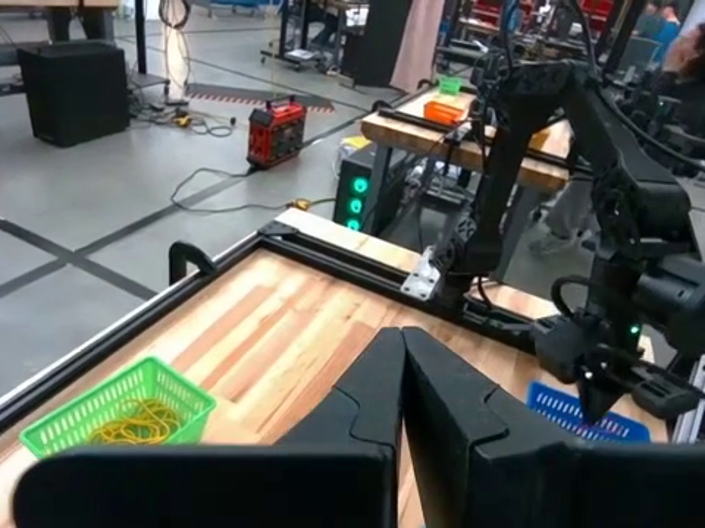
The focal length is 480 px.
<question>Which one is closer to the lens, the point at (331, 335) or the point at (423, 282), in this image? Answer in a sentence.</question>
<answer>Measured from the camera, the closer of the point at (331, 335) and the point at (423, 282) is the point at (331, 335).</answer>
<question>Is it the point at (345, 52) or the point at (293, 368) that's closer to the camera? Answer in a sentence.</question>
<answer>Between the point at (345, 52) and the point at (293, 368), the one that comes first in depth is the point at (293, 368).</answer>
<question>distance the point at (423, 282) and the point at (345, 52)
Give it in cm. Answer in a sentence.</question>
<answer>Taking depth into account, the point at (423, 282) and the point at (345, 52) are 556.1 cm apart.</answer>
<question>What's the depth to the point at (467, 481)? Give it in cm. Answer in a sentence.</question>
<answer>In this image, the depth of the point at (467, 481) is roughly 6.1 cm.</answer>
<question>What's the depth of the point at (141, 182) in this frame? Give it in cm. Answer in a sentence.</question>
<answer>Seen from the camera, the point at (141, 182) lies at a depth of 299.8 cm.</answer>
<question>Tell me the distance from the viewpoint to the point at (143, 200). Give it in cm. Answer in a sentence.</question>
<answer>Seen from the camera, the point at (143, 200) lies at a depth of 280.2 cm.</answer>
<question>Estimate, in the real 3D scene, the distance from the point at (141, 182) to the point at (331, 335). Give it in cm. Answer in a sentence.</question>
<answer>The real-world distance between the point at (141, 182) and the point at (331, 335) is approximately 267.1 cm.</answer>
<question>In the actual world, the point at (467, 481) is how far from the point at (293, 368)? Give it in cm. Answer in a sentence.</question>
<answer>distance from the point at (467, 481) to the point at (293, 368) is roughly 62.3 cm</answer>
